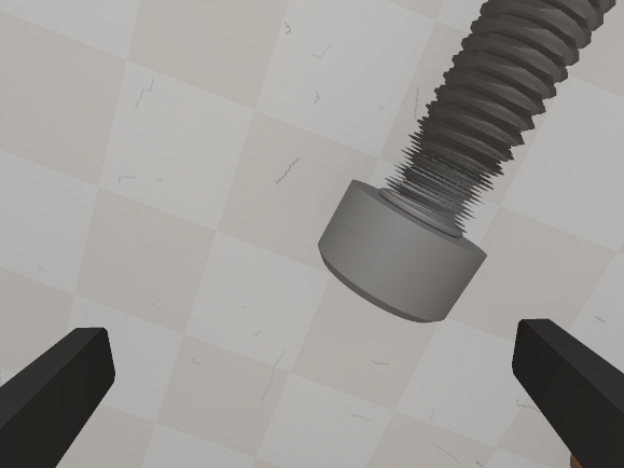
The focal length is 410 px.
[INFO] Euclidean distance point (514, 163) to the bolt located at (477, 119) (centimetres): 3
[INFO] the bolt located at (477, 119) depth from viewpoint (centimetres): 7
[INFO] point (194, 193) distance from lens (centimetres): 10
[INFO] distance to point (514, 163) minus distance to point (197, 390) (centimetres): -2
